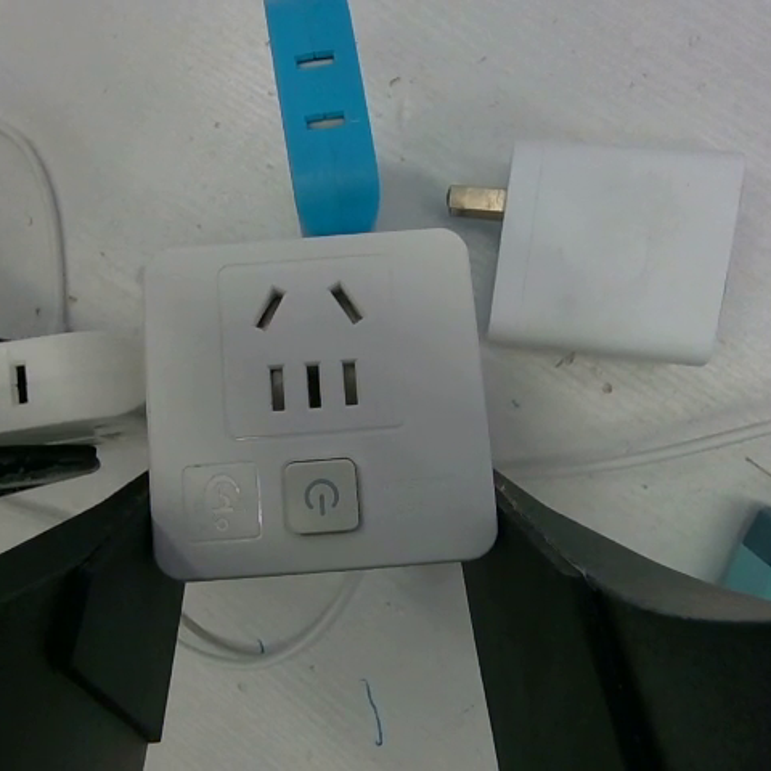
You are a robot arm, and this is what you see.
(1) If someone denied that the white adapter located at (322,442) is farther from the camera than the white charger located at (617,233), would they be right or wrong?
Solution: right
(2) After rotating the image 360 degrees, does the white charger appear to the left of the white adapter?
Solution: no
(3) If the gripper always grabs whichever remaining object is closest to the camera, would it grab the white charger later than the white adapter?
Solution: yes
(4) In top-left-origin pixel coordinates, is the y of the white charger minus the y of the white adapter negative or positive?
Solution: negative
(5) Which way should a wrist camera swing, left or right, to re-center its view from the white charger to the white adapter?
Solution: left
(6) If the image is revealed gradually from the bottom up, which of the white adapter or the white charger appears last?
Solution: the white charger
